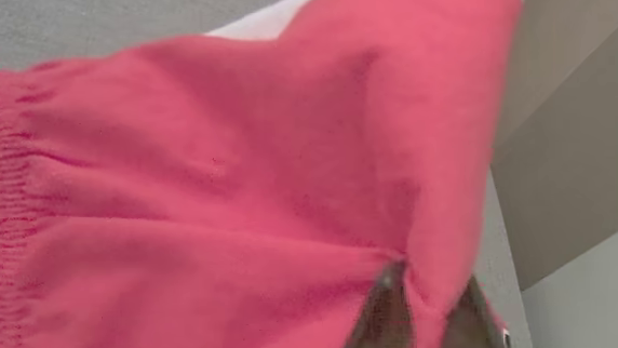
the point at column 565, row 31 depth from viewpoint = 14.3 inches
the point at column 518, row 121 depth from viewpoint = 15.6 inches
the point at column 591, row 28 depth from viewpoint = 13.4 inches
the point at column 610, row 209 depth from viewpoint = 17.3 inches
the point at column 34, row 9 depth from viewpoint = 10.8 inches
the point at column 49, row 11 depth from viewpoint = 10.9 inches
the point at column 613, row 130 distance from lens = 14.7 inches
straight-line distance the point at column 49, row 11 to the point at column 613, row 130 = 14.2 inches
